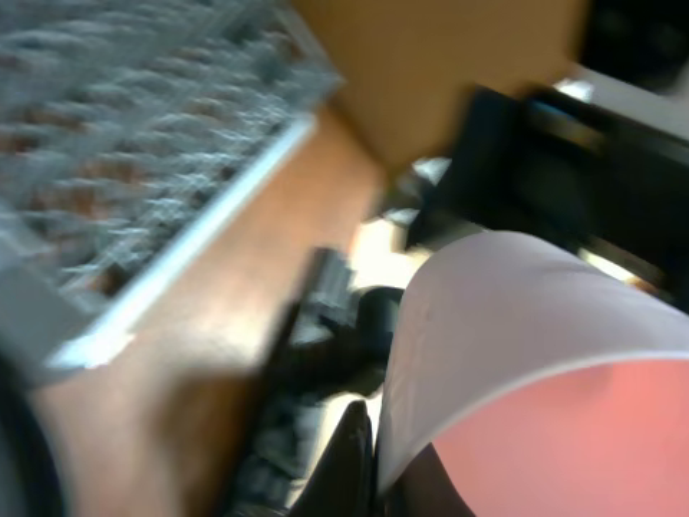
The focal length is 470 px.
Give me the range from the camera to the spot at x=455, y=91. 78.4 cm from the camera.
60 cm — is the spot at x=401, y=38 closer than that to the camera? (yes/no) no
Say the depth of the spot at x=293, y=119. It's roughly 66.2 cm from the lens.
Where along the depth axis is the spot at x=164, y=239, counting from the camera? I'd estimate 43.5 cm.
From this vantage point, how far off is the spot at x=528, y=173? 19.7 cm from the camera.
